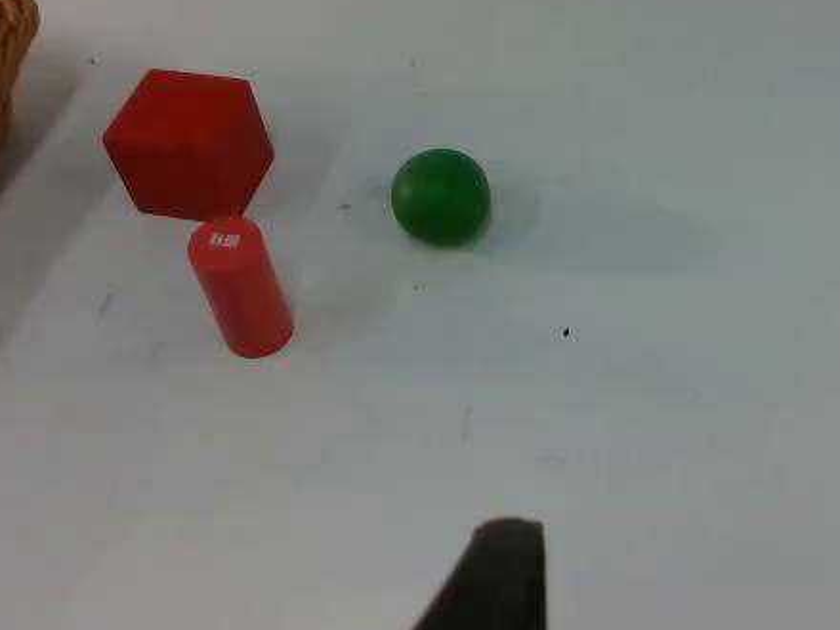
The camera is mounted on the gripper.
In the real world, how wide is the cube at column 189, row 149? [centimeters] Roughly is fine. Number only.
8

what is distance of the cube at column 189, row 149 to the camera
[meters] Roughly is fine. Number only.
0.51

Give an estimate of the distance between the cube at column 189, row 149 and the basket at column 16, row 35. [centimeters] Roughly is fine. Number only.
11

